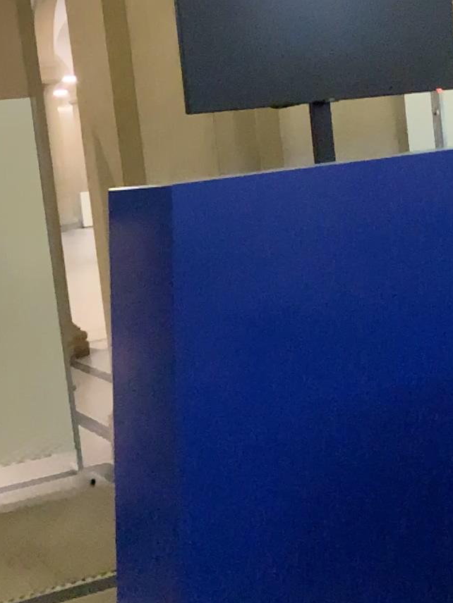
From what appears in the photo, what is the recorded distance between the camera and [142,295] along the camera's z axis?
3.00 metres

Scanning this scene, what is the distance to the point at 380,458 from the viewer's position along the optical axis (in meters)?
3.16

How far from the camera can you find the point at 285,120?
13.4 feet

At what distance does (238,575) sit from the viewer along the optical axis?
3.00 meters

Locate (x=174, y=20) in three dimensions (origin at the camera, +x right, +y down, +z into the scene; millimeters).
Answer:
(-149, -804, 3178)

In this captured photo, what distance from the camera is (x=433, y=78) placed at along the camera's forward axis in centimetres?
346

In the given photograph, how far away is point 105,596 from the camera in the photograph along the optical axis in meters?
4.09

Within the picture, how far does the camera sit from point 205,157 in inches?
173

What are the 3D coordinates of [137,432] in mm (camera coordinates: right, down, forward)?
(-241, 353, 3055)

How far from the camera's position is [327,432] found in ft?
10.1

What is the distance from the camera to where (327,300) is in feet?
10.0

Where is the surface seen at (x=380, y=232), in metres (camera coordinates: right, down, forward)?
(0.43, -0.19, 3.12)
